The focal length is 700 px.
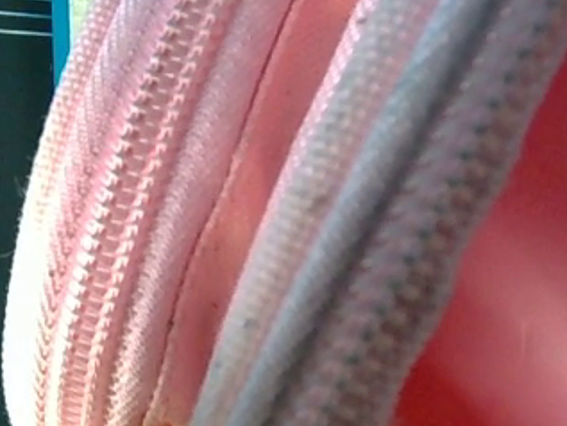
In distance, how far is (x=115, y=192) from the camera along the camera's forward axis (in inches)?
2.67

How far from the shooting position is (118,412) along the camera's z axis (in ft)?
0.232

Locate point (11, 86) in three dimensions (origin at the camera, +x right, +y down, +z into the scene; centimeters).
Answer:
(-28.2, -13.2, 70.5)

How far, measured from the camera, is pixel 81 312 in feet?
0.225

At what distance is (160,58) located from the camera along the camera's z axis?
68mm

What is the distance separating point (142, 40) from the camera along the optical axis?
0.068 metres

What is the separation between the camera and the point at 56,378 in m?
0.070

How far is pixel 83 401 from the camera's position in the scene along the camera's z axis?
7.0 cm

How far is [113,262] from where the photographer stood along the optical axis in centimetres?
6.8

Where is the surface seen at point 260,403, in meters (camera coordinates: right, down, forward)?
(-0.002, 0.013, 0.049)

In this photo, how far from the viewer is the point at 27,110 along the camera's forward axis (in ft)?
2.344

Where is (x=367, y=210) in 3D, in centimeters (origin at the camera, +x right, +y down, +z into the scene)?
(0.6, 0.0, 5.0)
